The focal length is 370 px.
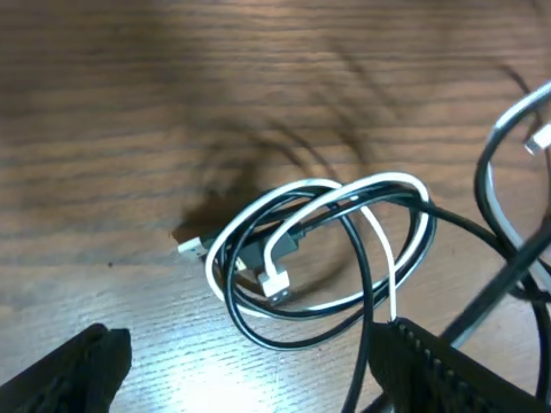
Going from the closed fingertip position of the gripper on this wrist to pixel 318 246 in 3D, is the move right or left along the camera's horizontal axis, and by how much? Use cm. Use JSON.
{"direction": "right", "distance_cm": 3.3}

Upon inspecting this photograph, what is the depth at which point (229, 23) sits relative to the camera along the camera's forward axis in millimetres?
188

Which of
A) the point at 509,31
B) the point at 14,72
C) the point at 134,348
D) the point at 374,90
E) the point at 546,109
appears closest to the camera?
the point at 14,72

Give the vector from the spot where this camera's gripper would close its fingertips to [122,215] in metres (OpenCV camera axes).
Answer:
(-0.065, -0.030, 0.078)

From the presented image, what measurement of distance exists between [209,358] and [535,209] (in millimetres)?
258

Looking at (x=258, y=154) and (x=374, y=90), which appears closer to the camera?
(x=258, y=154)

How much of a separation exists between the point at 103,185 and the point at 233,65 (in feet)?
0.290

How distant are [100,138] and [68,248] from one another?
5.3 centimetres

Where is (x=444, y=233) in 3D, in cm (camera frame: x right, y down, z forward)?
(11.1, 1.8, 25.5)

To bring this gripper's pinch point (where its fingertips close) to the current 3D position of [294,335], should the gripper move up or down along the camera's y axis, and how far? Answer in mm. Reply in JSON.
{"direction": "down", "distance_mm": 40}

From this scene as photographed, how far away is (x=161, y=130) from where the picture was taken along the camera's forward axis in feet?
0.582

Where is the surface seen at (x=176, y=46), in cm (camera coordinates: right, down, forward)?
(-4.9, -7.8, 17.8)

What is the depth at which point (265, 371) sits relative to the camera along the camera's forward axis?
8.25 inches

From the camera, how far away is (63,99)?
0.160 m

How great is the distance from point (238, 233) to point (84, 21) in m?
0.120

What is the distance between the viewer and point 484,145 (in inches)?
10.41

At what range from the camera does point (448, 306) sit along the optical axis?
261 mm

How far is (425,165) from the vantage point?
0.803ft

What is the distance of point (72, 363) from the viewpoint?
0.226 feet

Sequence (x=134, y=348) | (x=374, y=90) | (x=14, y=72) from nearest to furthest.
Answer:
(x=14, y=72) → (x=134, y=348) → (x=374, y=90)

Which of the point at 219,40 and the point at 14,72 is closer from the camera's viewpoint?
the point at 14,72

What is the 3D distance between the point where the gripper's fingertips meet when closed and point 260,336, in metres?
0.103

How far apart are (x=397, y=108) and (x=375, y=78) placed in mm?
23

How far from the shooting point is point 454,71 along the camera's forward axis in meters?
0.249

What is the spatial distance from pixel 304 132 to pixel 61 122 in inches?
4.82

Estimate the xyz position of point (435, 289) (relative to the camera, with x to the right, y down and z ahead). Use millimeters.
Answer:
(106, 55, 256)

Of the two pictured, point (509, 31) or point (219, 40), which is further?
point (509, 31)
